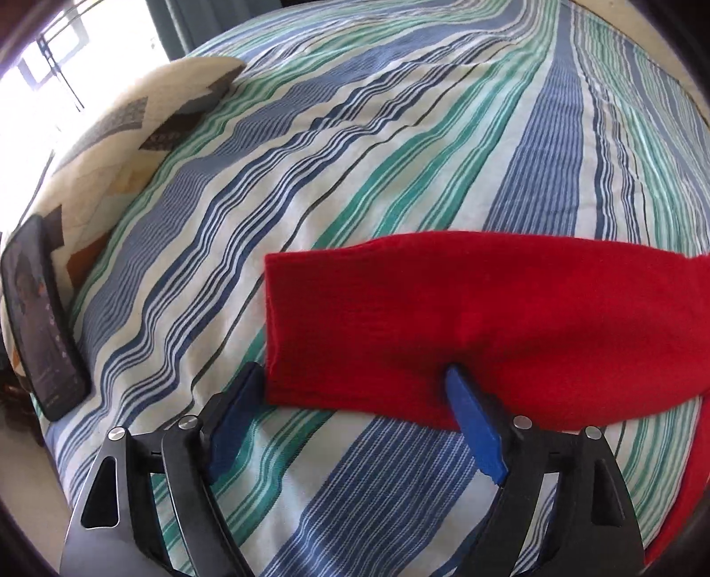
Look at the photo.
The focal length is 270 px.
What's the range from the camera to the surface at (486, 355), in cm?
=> approximately 9.3 cm
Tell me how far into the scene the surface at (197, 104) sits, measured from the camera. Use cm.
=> approximately 16.8 cm
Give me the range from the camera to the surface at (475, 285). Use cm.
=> approximately 9.7 cm
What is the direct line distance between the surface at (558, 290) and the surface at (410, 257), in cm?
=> approximately 6.6 cm
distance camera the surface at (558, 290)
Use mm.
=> approximately 89 mm
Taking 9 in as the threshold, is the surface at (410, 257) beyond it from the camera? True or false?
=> false
